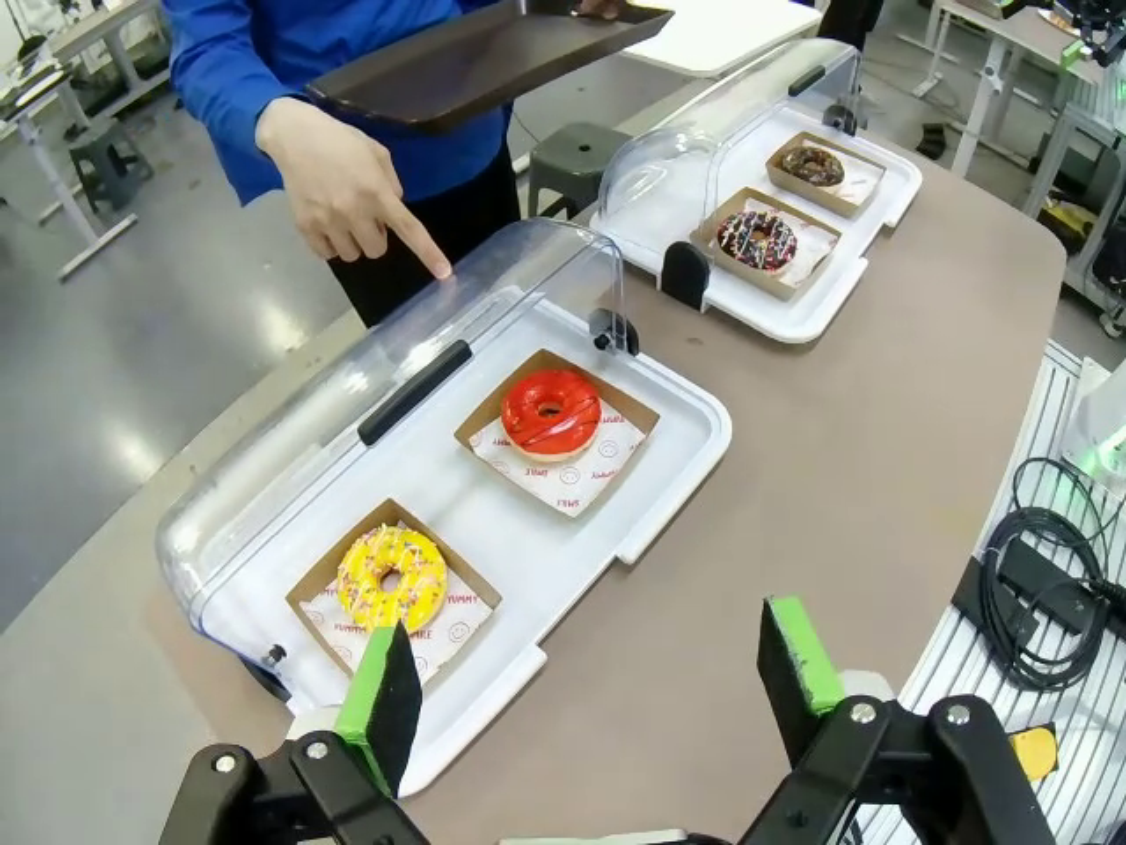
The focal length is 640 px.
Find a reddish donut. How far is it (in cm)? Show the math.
Position in the image: (553, 409)
Edge pixels: (502, 415), (600, 415)
Size in the image = 600 - 502 = 98 px
Real size ~ 8.9 cm
Depth = focal length * real size / size in the image = 640 * 8.9 / 98 = 58.1 cm
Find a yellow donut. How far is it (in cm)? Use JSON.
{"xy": [389, 550], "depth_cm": 51.1}
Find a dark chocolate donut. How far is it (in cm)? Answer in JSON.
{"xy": [757, 238], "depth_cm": 68.0}
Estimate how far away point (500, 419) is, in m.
0.58
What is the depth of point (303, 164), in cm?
42.0
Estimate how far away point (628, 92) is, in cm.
268.9
